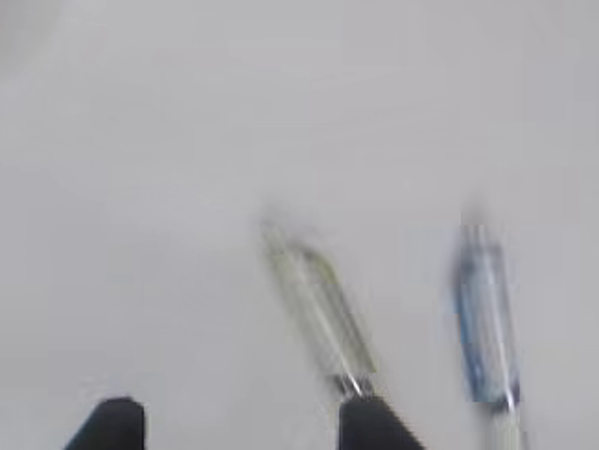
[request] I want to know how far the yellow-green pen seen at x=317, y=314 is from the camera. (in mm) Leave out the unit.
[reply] 275
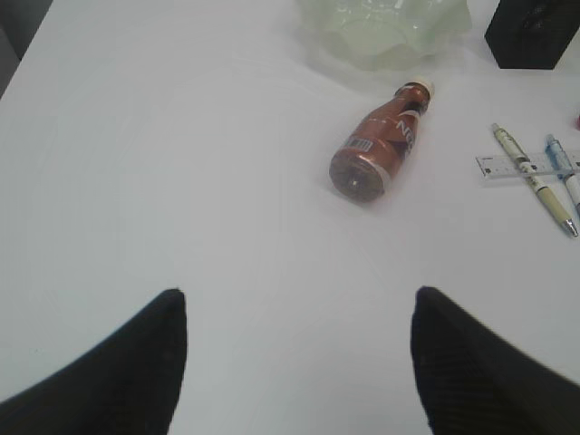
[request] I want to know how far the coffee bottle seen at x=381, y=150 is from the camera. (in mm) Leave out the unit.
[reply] 390
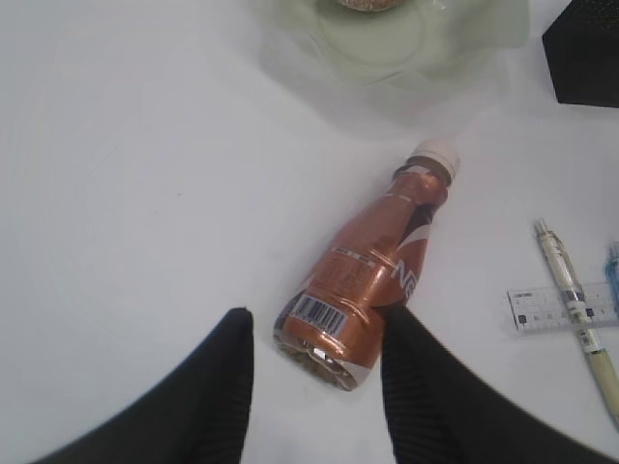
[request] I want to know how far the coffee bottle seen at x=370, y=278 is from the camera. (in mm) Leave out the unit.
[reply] 249
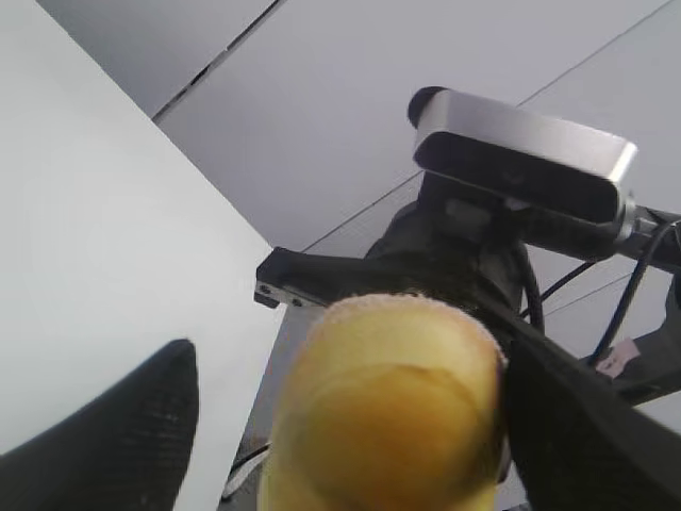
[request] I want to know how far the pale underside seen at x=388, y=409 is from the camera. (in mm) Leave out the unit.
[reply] 104
